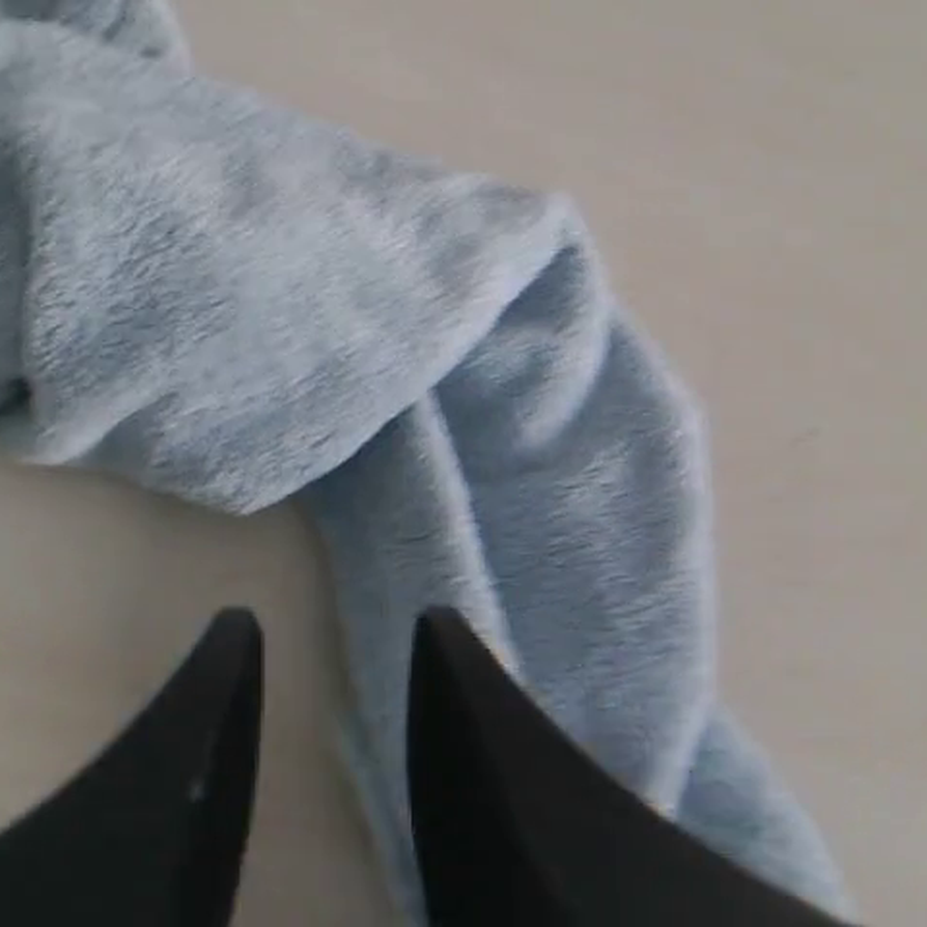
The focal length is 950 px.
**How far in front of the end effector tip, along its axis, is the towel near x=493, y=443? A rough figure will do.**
17 cm

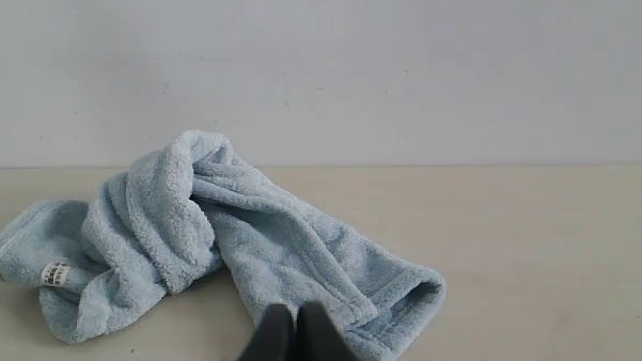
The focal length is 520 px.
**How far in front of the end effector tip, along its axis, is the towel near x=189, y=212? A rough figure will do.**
28 cm

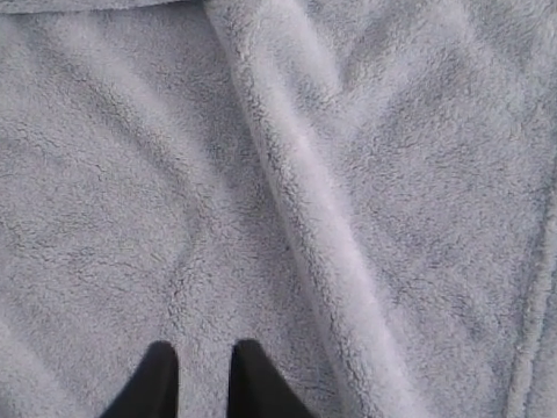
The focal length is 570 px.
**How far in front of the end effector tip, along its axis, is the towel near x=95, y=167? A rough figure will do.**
15 cm

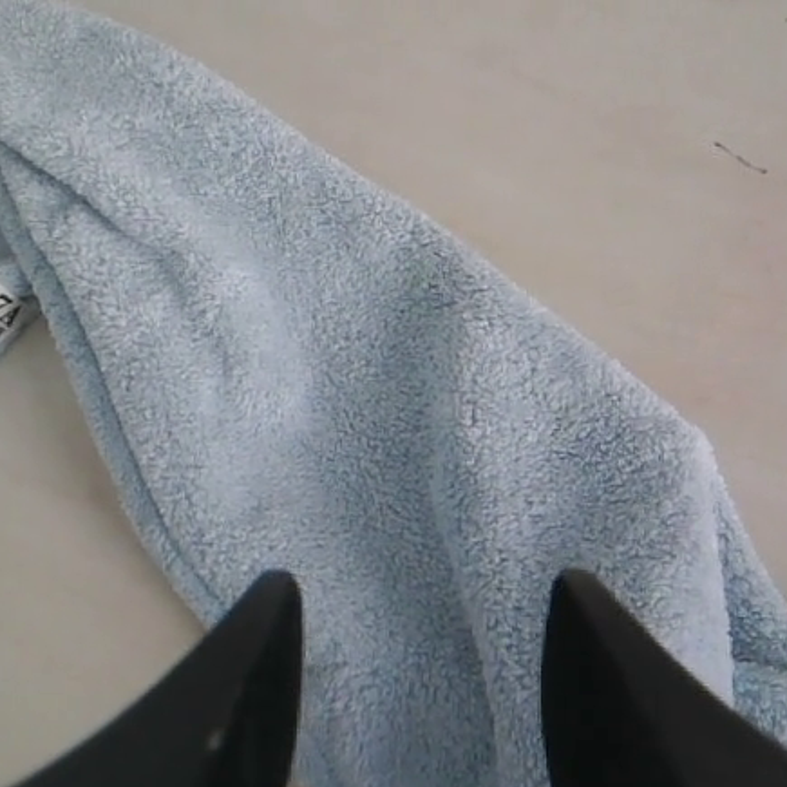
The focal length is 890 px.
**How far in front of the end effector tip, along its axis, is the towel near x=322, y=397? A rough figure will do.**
19 cm

